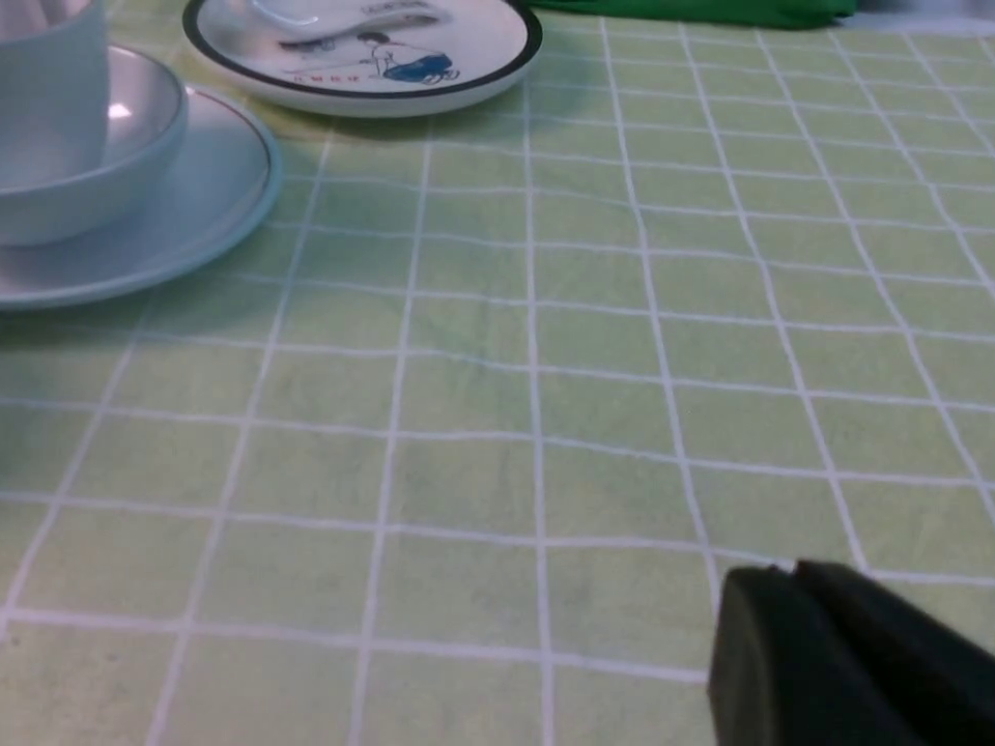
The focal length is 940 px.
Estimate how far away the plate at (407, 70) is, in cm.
46.7
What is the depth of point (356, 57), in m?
0.51
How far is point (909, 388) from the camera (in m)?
0.34
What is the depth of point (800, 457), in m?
0.31
